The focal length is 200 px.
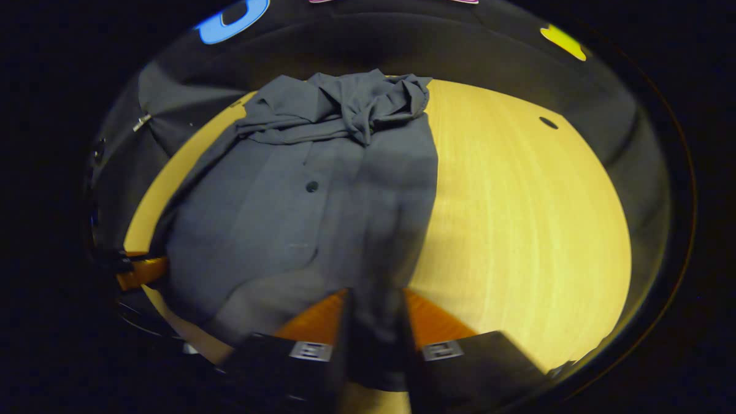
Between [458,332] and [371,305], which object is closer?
[458,332]

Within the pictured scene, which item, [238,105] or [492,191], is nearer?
[492,191]

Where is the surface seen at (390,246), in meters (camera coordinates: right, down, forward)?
(0.019, 0.037, 0.159)

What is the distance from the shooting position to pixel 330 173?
213mm

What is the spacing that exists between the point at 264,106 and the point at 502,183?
38.8cm

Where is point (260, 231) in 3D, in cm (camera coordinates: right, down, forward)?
(-10.8, 2.7, 17.4)

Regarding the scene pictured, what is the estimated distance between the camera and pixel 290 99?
263mm

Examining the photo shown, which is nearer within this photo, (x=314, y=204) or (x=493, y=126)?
(x=314, y=204)

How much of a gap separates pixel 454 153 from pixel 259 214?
251mm

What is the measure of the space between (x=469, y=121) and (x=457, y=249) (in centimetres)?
26.0

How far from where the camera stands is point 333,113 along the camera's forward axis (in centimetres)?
26.4

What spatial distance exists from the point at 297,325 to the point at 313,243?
0.294 feet

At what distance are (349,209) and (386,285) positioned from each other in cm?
8.6

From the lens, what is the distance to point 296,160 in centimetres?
23.0

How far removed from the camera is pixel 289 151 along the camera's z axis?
24.1cm

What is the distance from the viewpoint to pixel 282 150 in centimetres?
24.5

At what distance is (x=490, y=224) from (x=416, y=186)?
0.089 metres

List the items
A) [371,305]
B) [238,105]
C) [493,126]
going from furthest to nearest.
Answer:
[238,105] > [493,126] > [371,305]

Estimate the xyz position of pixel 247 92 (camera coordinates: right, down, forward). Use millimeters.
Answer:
(-469, -499, 524)

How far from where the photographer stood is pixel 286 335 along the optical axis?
74 mm

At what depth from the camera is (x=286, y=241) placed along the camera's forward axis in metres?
0.168

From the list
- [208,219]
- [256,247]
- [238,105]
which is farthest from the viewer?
[238,105]

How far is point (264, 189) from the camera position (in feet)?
0.672
